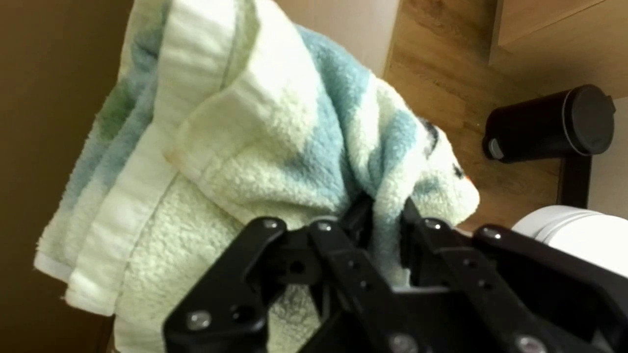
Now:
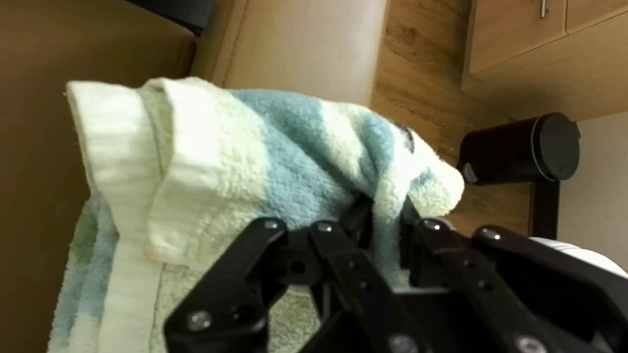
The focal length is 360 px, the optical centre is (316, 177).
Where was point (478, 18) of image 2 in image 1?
out of view
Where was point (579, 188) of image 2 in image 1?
[611, 168]
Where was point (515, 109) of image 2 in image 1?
[546, 86]
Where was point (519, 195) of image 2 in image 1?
[546, 174]
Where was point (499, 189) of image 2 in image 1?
[526, 169]
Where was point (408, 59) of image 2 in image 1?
[434, 31]
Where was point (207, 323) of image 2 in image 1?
on the gripper
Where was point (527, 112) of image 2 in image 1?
[558, 88]
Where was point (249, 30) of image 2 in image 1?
out of view
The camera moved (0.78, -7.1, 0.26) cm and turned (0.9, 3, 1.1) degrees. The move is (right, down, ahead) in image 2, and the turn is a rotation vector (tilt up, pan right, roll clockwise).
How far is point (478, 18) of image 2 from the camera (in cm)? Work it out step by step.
Same point in image 1: out of view, so can't triangulate
Estimated depth: about 120.6 cm
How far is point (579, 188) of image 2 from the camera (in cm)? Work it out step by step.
Same point in image 1: (611, 168)
Lens distortion: small
Corrected for the turn = (611, 168) rotated by (-0.9, -3, -1.1) degrees = (580, 169)
Parallax in y = 169 - 188 = -19 px
Pixels from centre = 169 - 177 = -8 px
Depth = (focal length * move down - pixels from centre * move ahead) / parallax = (360 * (-7.1) - (-8) * 0.26) / (-19) = (-2556 - (-2.08)) / (-19) = -2553.92 / (-19) = 134.4 cm
